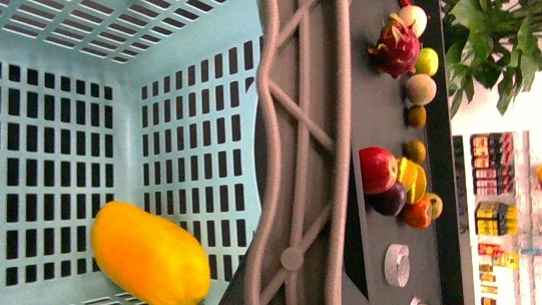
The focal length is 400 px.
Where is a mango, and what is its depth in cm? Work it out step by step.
Location: (150, 257)
Endpoints: (130, 293), (171, 220)
Size in pixels = √((171 - 130)² + (293 - 220)²) = 84 px
Physical size ≈ 6.5 cm
Depth = focal length × physical size / size in pixels = 400 × 6.5 / 84 = 31.0 cm
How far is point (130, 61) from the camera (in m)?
0.351
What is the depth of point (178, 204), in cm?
34.3
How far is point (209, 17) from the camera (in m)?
0.303
